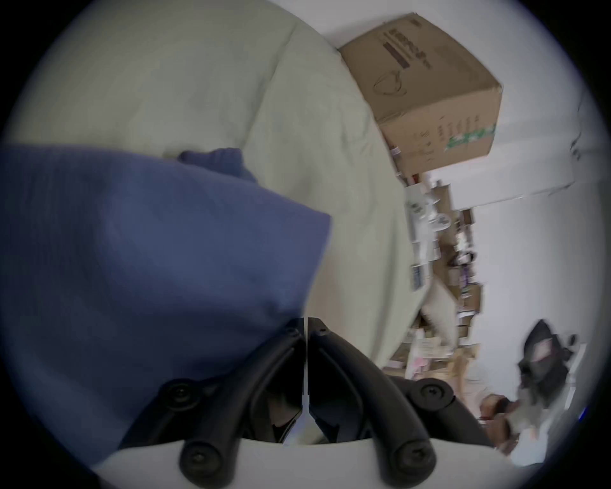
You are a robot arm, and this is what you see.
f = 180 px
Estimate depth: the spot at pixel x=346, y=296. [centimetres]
19.4 centimetres

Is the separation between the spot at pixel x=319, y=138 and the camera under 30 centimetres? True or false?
true

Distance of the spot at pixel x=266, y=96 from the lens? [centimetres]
13.1 centimetres

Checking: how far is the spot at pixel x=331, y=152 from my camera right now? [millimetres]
204 millimetres

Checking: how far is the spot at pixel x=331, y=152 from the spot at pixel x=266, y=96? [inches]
4.1 inches

